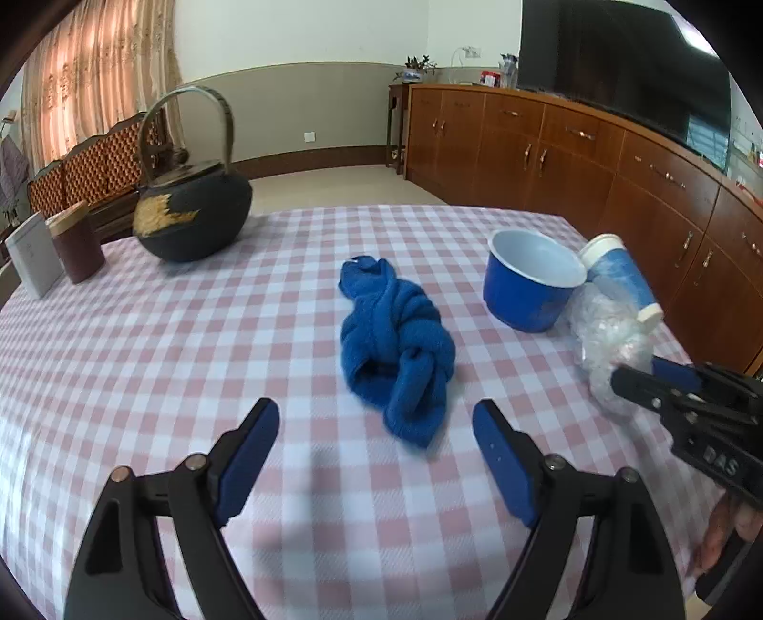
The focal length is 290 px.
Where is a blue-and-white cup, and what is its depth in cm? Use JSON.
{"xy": [605, 257], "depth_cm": 17.5}
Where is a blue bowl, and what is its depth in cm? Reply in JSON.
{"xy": [533, 298], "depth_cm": 17.5}
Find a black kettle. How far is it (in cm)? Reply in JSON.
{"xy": [191, 211], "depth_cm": 21.9}
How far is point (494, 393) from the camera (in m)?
0.162
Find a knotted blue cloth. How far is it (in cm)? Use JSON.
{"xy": [398, 352], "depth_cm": 14.9}
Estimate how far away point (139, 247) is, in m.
0.305
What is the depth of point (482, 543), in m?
0.099
